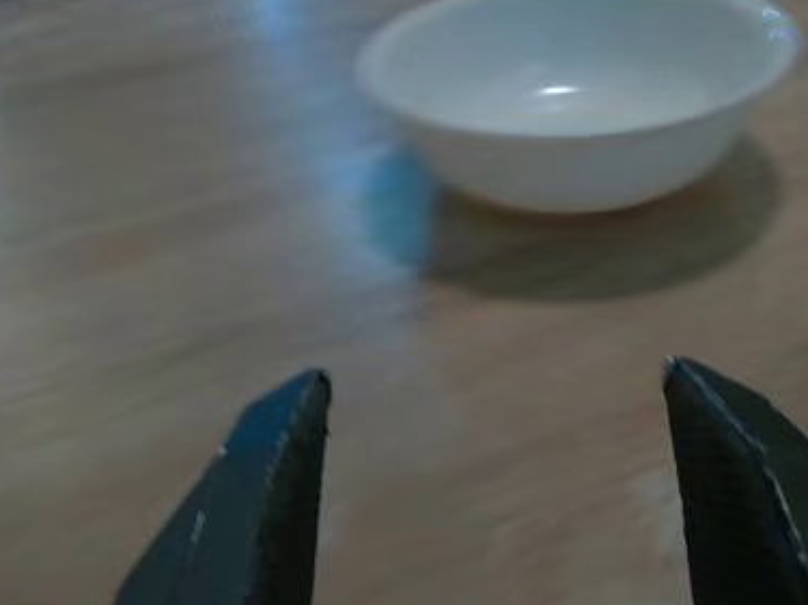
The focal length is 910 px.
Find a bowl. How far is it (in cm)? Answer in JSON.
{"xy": [580, 82], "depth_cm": 35.5}
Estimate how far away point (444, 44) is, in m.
0.348
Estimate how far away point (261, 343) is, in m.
0.260
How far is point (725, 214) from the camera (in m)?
0.286
